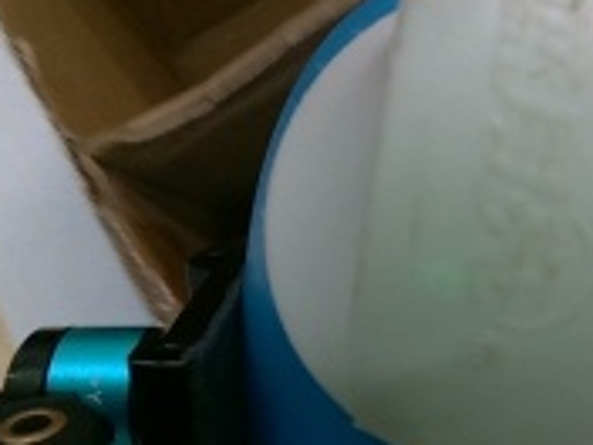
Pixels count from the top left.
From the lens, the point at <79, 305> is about thirteen inches away.
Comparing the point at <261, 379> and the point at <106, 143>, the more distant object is the point at <106, 143>.
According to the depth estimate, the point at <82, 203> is fourteen inches from the camera.
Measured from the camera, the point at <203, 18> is twelve inches away.
